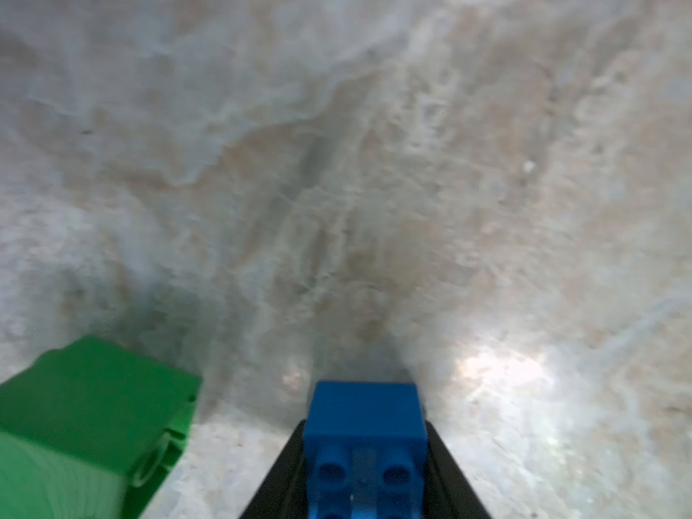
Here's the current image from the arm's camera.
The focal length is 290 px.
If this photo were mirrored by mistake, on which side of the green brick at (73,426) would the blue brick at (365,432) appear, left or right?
Left
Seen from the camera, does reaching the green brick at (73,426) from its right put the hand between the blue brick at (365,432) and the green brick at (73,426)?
Yes
